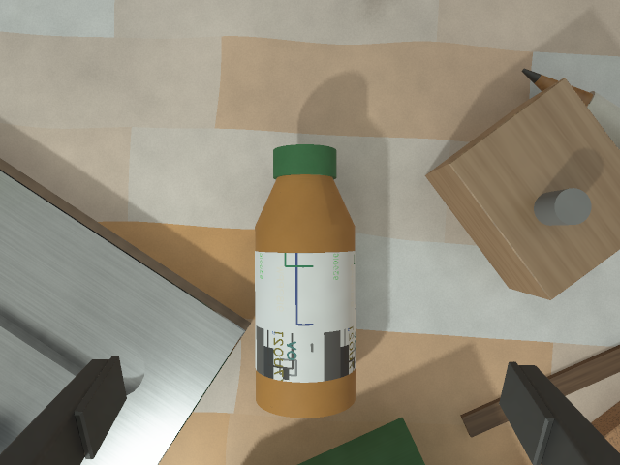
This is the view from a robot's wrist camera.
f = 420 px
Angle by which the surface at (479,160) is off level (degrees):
0
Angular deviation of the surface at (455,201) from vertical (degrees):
0
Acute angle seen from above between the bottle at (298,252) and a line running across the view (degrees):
90
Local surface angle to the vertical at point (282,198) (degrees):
49
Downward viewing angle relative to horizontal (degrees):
89
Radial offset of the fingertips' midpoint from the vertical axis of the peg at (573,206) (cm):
11
